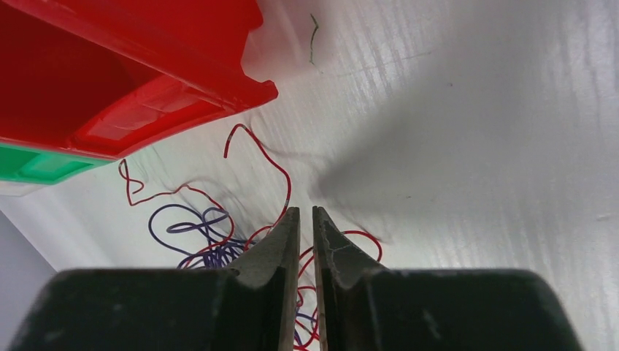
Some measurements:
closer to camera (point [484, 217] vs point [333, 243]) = Point [333, 243]
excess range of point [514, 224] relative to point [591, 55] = 0.033 metres
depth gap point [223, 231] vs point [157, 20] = 0.141 metres
